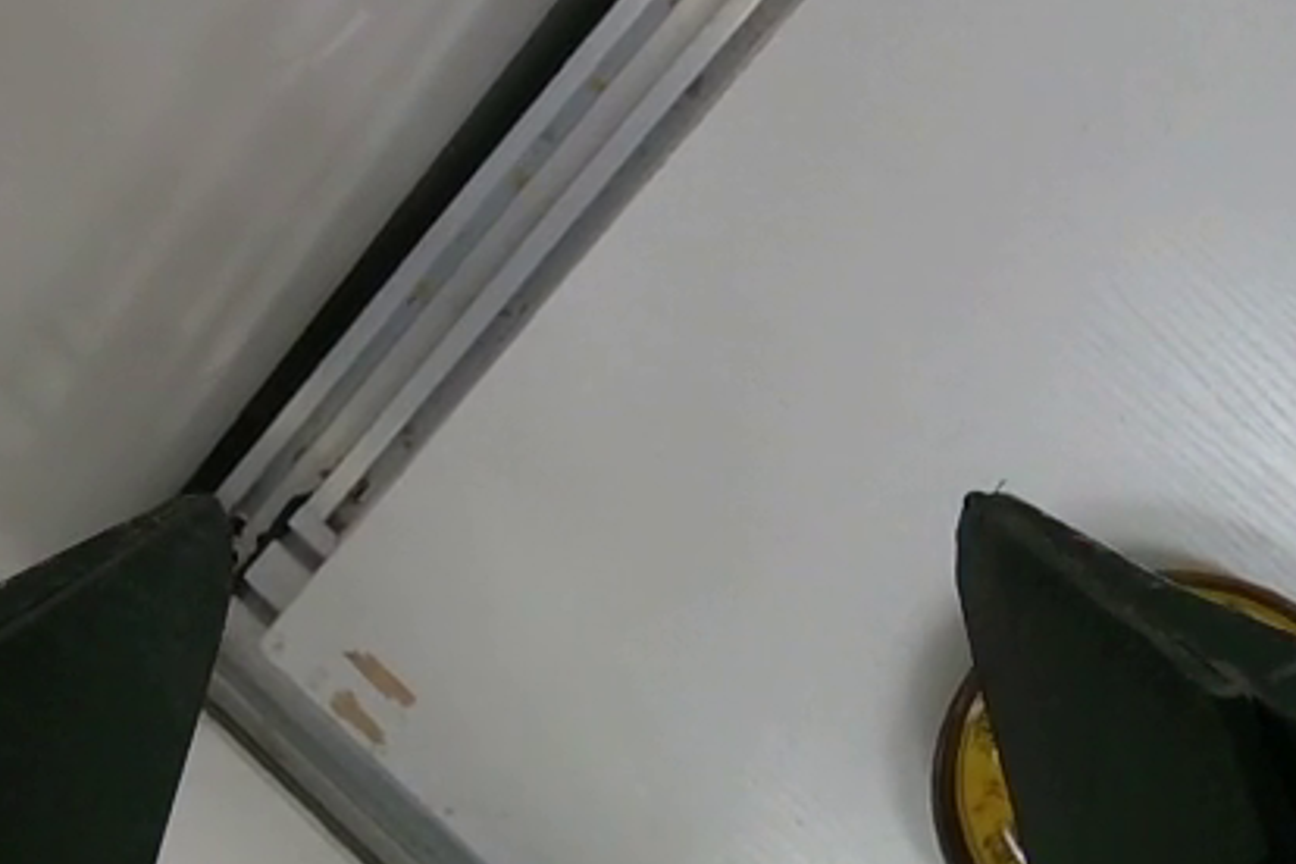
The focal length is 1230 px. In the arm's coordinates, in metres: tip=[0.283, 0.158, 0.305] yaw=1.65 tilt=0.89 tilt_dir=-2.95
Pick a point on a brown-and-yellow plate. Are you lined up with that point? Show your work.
Brown-and-yellow plate: pixel (984, 818)
Spot straight below the gripper: (741, 423)
Offset right in the picture ~ 0.083 m
Offset up in the picture ~ -0.136 m
Picture right, in the arm's axes = (cos(yaw), sin(yaw)) = (cos(1.65), sin(1.65)) = (-0.079, 0.997)
Picture up, in the arm's axes = (-sin(yaw), cos(yaw)) = (-0.997, -0.079)
Move = offset right * picture right + offset up * picture up = 0.083 * (-0.079, 0.997) + (-0.136) * (-0.997, -0.079) = (0.129, 0.093) m
Goal = tip + move = (0.283, 0.158) + (0.129, 0.093) = (0.412, 0.251) m
Length of the move = sqrt(0.129**2 + 0.093**2) = 0.159 m
Lined up (within 0.02 m)? 0.159 >= 0.02, so no
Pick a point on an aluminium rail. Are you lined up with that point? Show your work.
Aluminium rail: pixel (624, 133)
Spot straight below the gripper: (741, 423)
Offset right in the picture ~ -0.041 m
Offset up in the picture ~ 0.107 m
Picture right, in the arm's axes = (cos(yaw), sin(yaw)) = (cos(1.65), sin(1.65)) = (-0.079, 0.997)
Picture up, in the arm's axes = (-sin(yaw), cos(yaw)) = (-0.997, -0.079)
Move = offset right * picture right + offset up * picture up = -0.041 * (-0.079, 0.997) + 0.107 * (-0.997, -0.079) = (-0.103, -0.049) m
Goal = tip + move = (0.283, 0.158) + (-0.103, -0.049) = (0.180, 0.109) m
Length of the move = sqrt((-0.103)**2 + (-0.049)**2) = 0.114 m
Lined up (within 0.02 m)? 0.114 >= 0.02, so no
